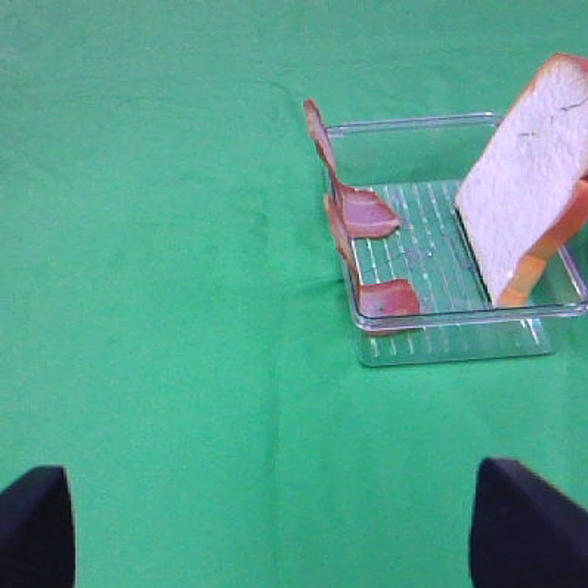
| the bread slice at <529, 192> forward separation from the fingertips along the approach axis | 33.4 cm |
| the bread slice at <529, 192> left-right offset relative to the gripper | 16.1 cm right |
